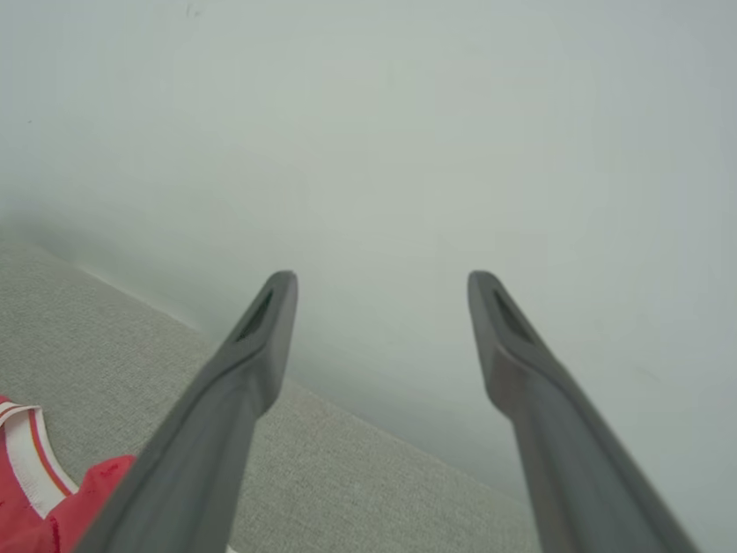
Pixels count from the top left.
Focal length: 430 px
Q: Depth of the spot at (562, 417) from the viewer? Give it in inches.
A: 2.7 in
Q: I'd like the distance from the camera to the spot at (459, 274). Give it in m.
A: 0.431 m
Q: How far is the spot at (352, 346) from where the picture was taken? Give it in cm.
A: 52.1 cm
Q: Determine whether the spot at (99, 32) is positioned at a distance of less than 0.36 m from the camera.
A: no
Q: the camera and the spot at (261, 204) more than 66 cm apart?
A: no
